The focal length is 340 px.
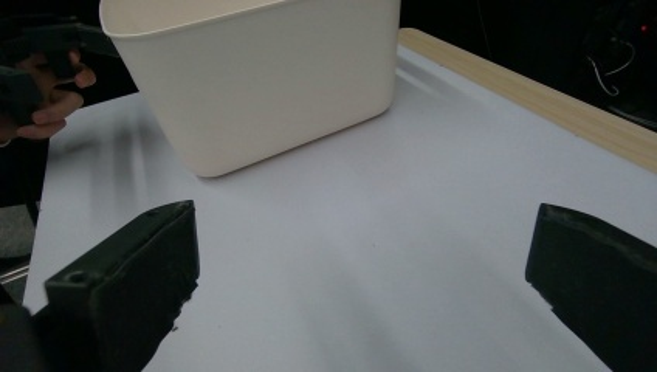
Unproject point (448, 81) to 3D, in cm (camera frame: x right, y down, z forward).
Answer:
(15.2, -13.2, 42.3)

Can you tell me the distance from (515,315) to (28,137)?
1.540 ft

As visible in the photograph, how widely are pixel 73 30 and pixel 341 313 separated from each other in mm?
365

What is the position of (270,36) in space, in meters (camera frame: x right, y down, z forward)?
(-0.046, -0.118, 0.266)

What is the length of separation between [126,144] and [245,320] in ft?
0.980

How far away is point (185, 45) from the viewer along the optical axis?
0.242 metres

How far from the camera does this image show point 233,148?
1.039 feet

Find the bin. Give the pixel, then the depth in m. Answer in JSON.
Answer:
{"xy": [256, 78], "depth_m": 0.283}

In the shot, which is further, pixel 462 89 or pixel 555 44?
pixel 555 44

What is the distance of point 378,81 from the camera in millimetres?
350

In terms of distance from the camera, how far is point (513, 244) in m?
0.248

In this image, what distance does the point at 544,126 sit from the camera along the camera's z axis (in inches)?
13.32

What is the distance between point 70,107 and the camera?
0.358 metres

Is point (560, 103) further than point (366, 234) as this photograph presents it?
Yes

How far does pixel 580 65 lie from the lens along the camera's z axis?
3.997 feet

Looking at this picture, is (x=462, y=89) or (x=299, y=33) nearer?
(x=299, y=33)

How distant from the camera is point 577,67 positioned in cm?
122.2

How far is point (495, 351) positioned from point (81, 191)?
1.335 ft
